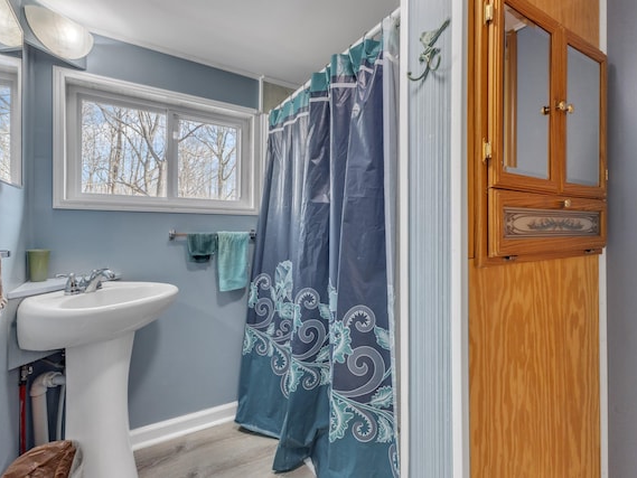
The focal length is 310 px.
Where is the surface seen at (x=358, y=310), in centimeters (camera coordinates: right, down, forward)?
(16, 28, 122)

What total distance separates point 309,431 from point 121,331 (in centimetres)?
98

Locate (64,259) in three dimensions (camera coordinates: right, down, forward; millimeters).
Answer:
(-1238, 98, 1497)

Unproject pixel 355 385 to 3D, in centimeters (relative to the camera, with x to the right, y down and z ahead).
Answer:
(14, 57, 121)

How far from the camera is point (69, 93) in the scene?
1586mm

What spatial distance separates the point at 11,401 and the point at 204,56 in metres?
1.89

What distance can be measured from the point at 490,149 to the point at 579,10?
0.73m

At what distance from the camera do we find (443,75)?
742 mm

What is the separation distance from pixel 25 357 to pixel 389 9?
6.88 ft

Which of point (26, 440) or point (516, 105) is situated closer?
point (516, 105)

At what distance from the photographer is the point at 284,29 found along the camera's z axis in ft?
5.13

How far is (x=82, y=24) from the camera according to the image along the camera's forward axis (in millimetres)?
1522

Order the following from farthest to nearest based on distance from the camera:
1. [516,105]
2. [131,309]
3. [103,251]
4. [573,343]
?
[103,251]
[131,309]
[573,343]
[516,105]

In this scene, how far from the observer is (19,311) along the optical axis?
1.12 m

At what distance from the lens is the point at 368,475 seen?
1200mm

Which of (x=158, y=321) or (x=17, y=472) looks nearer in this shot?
(x=17, y=472)

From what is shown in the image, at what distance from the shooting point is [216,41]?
5.47 ft

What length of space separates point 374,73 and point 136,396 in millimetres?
1989

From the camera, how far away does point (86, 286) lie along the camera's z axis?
1.40 metres

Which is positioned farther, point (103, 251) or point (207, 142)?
point (207, 142)

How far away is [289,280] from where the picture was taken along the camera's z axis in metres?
1.72

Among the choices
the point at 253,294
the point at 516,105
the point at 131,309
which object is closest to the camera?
the point at 516,105

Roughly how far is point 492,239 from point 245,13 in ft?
4.84
